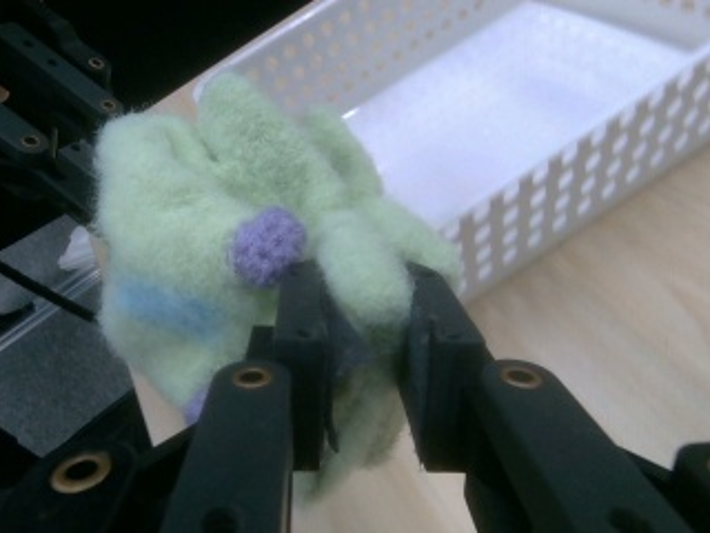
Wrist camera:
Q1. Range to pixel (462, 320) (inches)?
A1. It's roughly 3.1 inches from the lens.

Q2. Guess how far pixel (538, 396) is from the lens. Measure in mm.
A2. The depth is 67 millimetres.

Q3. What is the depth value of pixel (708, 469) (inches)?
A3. Approximately 2.2 inches.

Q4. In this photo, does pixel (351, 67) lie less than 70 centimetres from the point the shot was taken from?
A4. Yes.

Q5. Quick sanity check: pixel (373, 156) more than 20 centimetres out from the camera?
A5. Yes.

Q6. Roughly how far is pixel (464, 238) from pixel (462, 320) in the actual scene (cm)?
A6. I'd say 13.7 centimetres.

